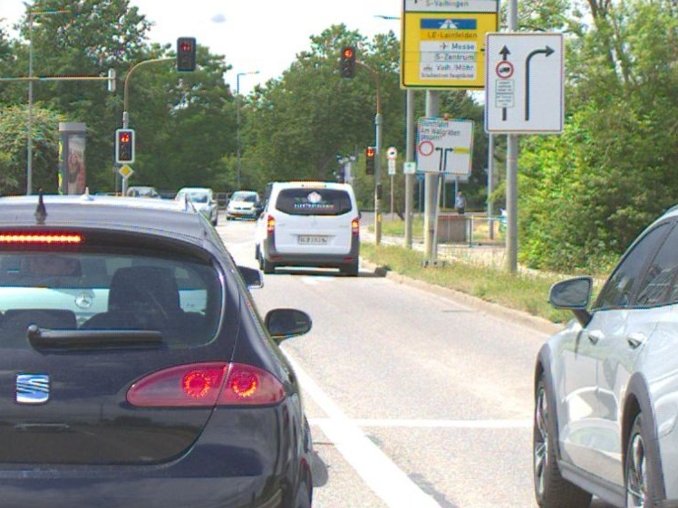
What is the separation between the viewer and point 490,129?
56.2 metres

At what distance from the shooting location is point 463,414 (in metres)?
21.7

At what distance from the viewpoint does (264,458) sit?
30.4 feet

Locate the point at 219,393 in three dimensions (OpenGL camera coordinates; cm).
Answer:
(-36, -41, -929)

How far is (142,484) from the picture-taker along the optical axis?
9.14 metres

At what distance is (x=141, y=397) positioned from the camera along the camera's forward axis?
917 centimetres

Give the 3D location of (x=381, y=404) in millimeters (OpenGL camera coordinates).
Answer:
(301, -1078, -22479)

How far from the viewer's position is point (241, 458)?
9.22 metres

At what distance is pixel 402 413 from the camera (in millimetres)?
21565

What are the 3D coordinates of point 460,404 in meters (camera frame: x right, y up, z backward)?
(0.89, -1.09, -22.75)

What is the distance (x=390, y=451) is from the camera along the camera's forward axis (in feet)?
60.4

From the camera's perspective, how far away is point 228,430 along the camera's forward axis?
362 inches
